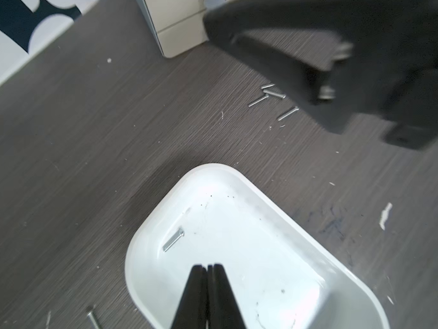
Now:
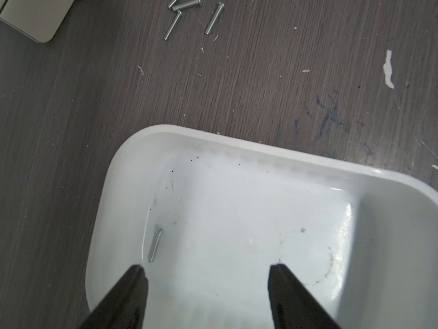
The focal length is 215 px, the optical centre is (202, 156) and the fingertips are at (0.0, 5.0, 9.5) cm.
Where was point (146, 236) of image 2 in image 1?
[170, 231]
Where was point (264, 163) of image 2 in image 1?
[278, 228]
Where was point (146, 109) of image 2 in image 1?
[213, 142]
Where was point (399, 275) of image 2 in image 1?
out of view
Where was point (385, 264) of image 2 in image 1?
out of view
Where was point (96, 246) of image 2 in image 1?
[148, 221]
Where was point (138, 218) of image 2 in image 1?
[172, 215]
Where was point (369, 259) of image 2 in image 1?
out of view
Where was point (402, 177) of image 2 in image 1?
[366, 289]
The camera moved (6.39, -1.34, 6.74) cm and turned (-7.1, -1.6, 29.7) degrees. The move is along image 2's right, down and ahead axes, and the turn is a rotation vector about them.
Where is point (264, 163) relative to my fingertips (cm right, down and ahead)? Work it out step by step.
Match in image 1: (278, 228)
Lens distortion: small, but non-square pixels can throw off triangulation
Depth by eye ≈ 20.1 cm
Right of the camera = (x − centre x) × depth / focal length = (264 − 202) × 20.1 / 215 = 5.8 cm
Down from the camera = (y − centre y) × depth / focal length = (163 − 156) × 20.1 / 215 = 0.7 cm
From the fingertips = (right, down, depth) − fingertips = (5.8, 0.7, 20.1) − (0.0, 5.0, 9.5) = (5.8, -4.3, 10.6) cm
Would closing now pinch that exact spot? no
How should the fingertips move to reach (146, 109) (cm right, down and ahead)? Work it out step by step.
Match in image 1: (213, 142)
Lens distortion: small
Corrected for the turn = (213, 142) rotated by (7.1, 1.6, -29.7) degrees = (204, 111)
Disparity in x = 204 − 146 = 58 px
Pixels from centre = 204 − 202 = 2 px
Depth = (focal length × move right − pixels from centre × move ahead) / disparity = (215 × 6.39 − 2 × 6.74) / 58 = (1373.85 − 13.48) / 58 = 1360.37 / 58 = 23.5 cm
Right of the camera ≈ -6.1 cm
Down from the camera ≈ -4.9 cm
From the fingertips = (right, down, depth) − fingertips = (-6.1, -4.9, 23.5) − (0.0, 5.0, 9.5) = (-6.1, -9.9, 14.0) cm
Would closing now pinch that exact spot? no
